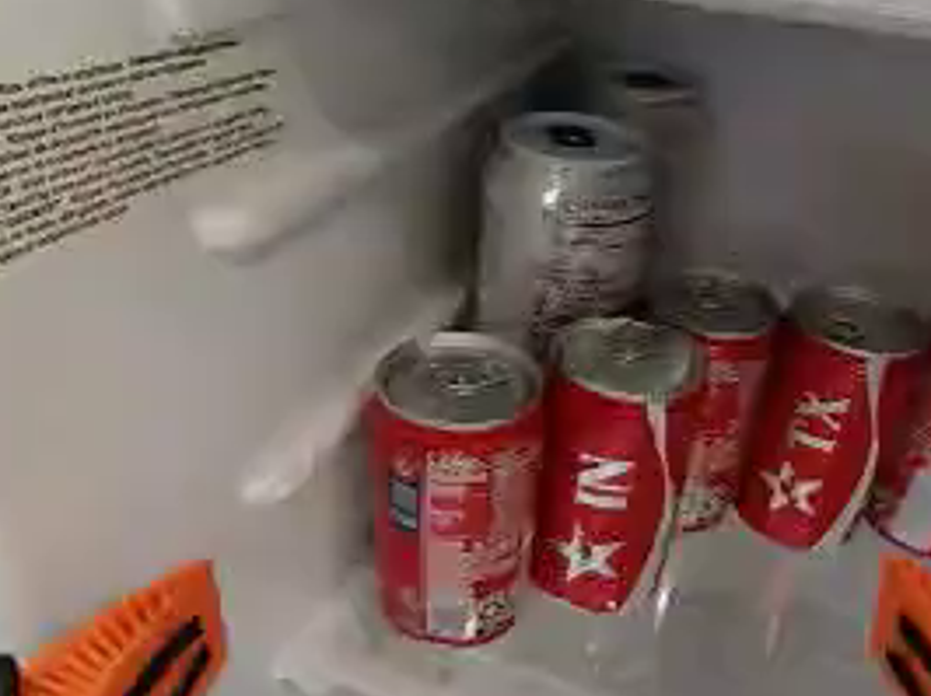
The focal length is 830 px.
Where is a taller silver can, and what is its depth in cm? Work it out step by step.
Location: (565, 173)
Edge pixels: (481, 225), (648, 236)
Span in the image = √((648 − 481)² + (236 − 225)²) = 167 px
Actual span ≈ 6.2 cm
Distance from the camera = focal length × actual span ÷ span in the image = 830 × 6.2 ÷ 167 = 30.8 cm
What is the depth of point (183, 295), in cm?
20.1
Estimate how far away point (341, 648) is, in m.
0.297
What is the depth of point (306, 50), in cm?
21.9
